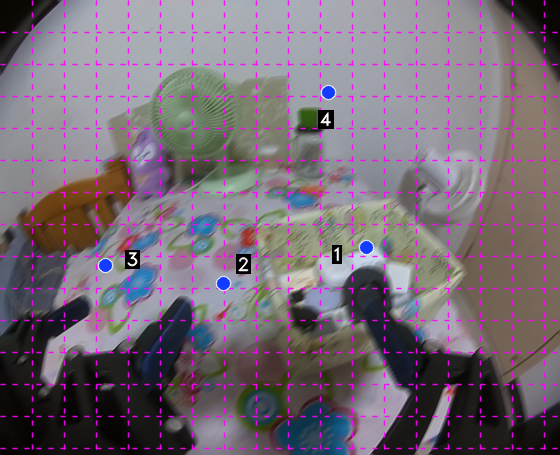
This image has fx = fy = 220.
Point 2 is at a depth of 308 millimeters.
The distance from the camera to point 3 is 352 millimeters.
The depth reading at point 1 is 299 millimeters.
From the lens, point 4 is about 522 millimeters away.
